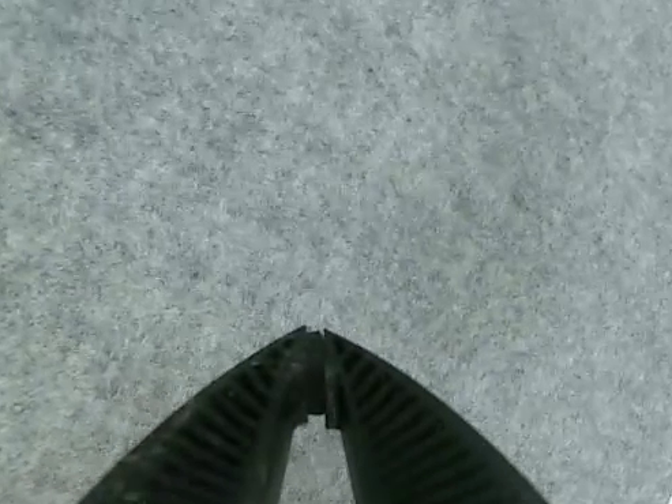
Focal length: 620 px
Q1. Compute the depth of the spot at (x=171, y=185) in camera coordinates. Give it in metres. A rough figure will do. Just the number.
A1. 0.21

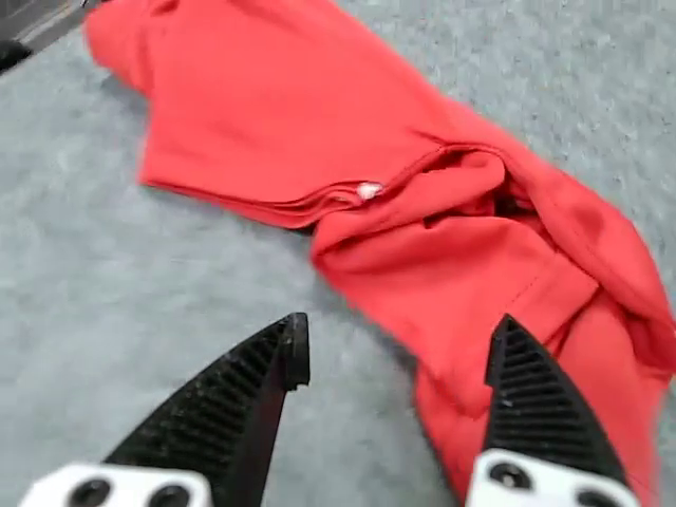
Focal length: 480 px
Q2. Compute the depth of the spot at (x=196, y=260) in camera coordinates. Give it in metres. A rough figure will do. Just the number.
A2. 0.21

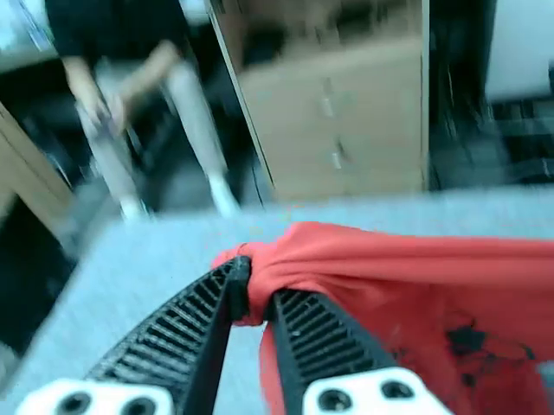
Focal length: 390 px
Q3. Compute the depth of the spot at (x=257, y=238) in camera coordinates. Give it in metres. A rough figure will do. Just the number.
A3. 0.57

